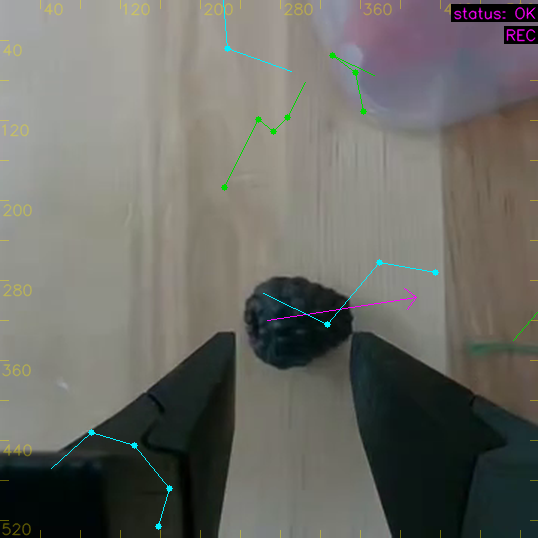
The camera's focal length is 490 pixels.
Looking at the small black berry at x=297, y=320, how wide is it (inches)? I'd put it at 1.1 inches.
